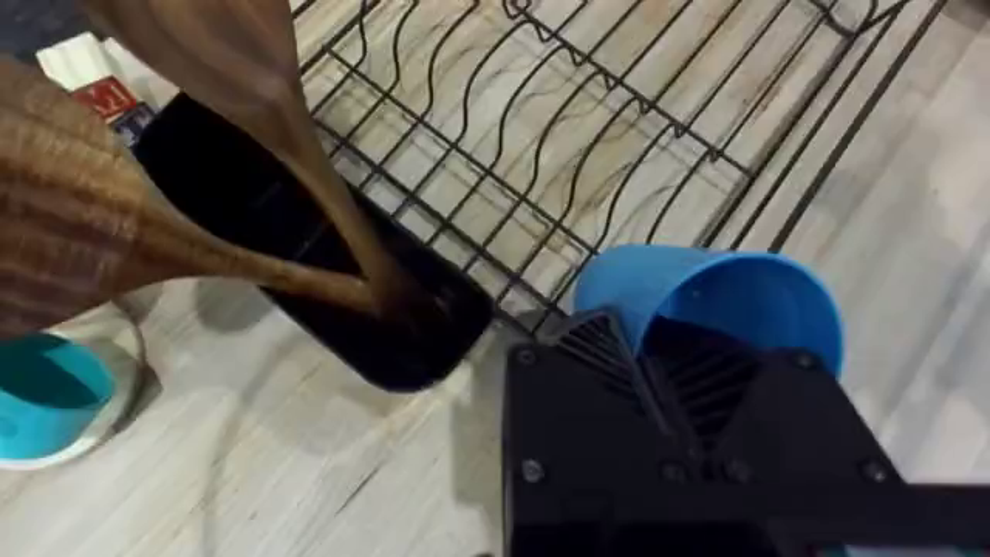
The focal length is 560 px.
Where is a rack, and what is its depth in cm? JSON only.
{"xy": [554, 129], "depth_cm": 37.7}
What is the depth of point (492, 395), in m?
0.330
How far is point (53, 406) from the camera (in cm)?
23.9
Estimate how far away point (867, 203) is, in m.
0.388
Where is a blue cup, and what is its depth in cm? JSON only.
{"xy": [747, 294], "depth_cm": 18.5}
